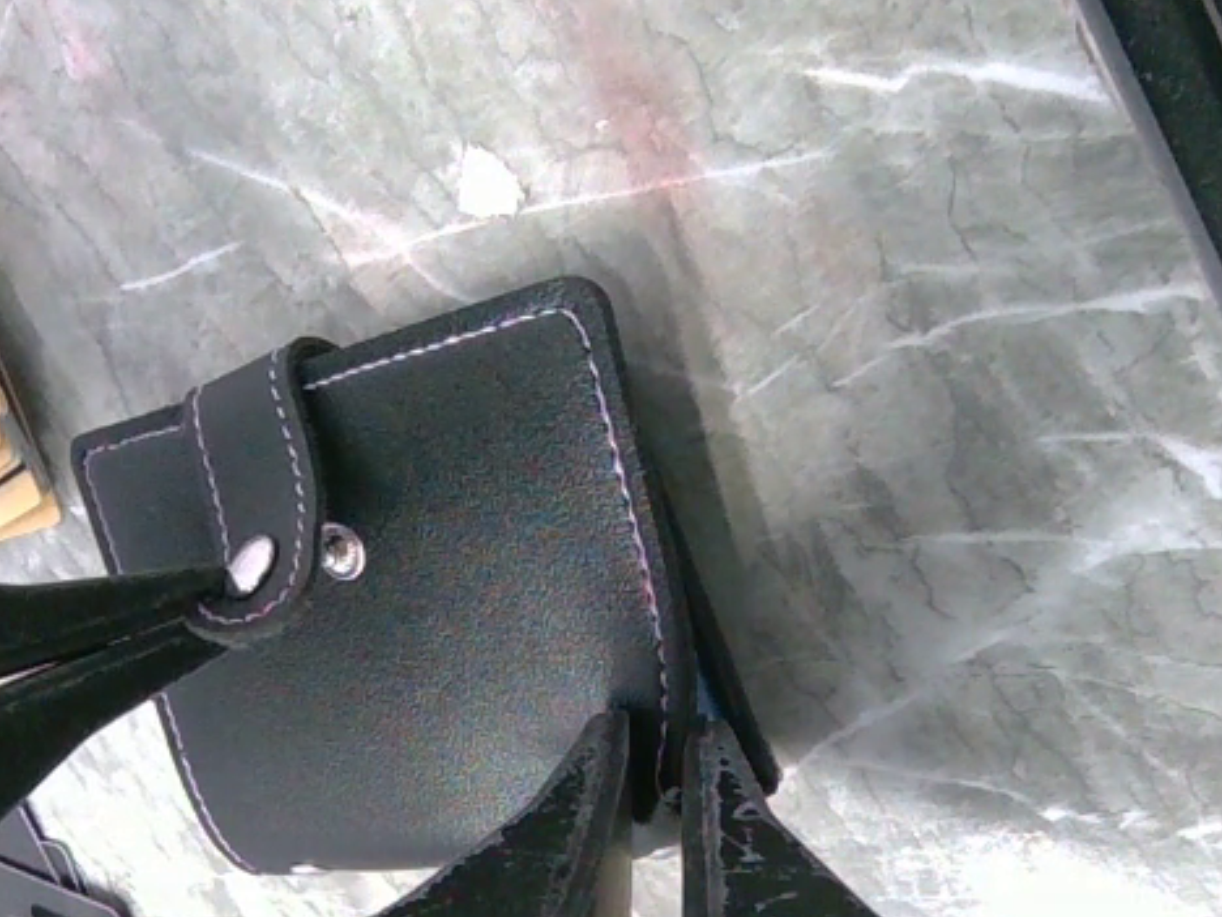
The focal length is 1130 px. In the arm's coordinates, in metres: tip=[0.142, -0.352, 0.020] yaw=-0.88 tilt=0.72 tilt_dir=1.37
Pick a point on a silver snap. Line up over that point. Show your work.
Silver snap: at (340, 542)
Going straight down, the gripper lands at: (711, 710)
Offset right in the picture ~ -0.050 m
Offset up in the picture ~ 0.022 m
Picture right, in the arm's axes = (cos(yaw), sin(yaw)) = (cos(-0.88), sin(-0.88)) = (0.637, -0.771)
Picture up, in the arm's axes = (-sin(yaw), cos(yaw)) = (0.771, 0.637)
Move = offset right * picture right + offset up * picture up = -0.050 * (0.637, -0.771) + 0.022 * (0.771, 0.637) = (-0.015, 0.053) m
Target = tip + move = (0.142, -0.352) + (-0.015, 0.053) = (0.127, -0.299) m
Length of the move = sqrt((-0.015)**2 + 0.053**2) = 0.055 m
Lined up already (within 0.02 m)? 0.055 >= 0.02, so no
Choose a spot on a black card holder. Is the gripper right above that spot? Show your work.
Black card holder: at (424, 445)
Going straight down, the gripper lands at: (711, 710)
Offset right in the picture ~ -0.035 m
Offset up in the picture ~ 0.036 m
Picture right, in the arm's axes = (cos(yaw), sin(yaw)) = (cos(-0.88), sin(-0.88)) = (0.637, -0.771)
Picture up, in the arm's axes = (-sin(yaw), cos(yaw)) = (0.771, 0.637)
Move = offset right * picture right + offset up * picture up = -0.035 * (0.637, -0.771) + 0.036 * (0.771, 0.637) = (0.005, 0.050) m
Target = tip + move = (0.142, -0.352) + (0.005, 0.050) = (0.147, -0.302) m
Length of the move = sqrt(0.005**2 + 0.050**2) = 0.050 m
Lined up (within 0.02 m)? 0.050 >= 0.02, so no
